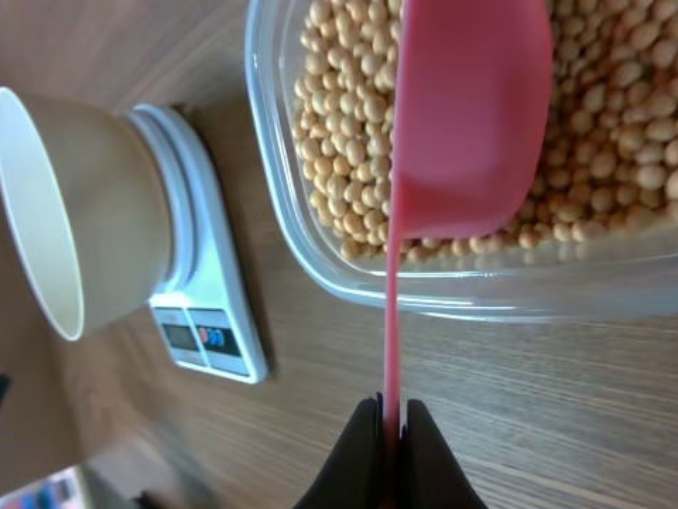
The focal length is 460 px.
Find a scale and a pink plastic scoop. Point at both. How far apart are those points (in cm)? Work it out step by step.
Scale: pixel (198, 301), depth ≈ 35.2 cm
Pink plastic scoop: pixel (475, 58), depth ≈ 10.1 cm
Difference in the image plane ≈ 18.6 cm
Depth difference = 35.2 − 10.1 = 25.1 cm
Distance = √(difference in the image plane² + depth difference²) = √(18.6² + 25.1²) = 31.2 cm
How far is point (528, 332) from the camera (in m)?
0.193
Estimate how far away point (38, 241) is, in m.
0.362
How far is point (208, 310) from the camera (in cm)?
34.4
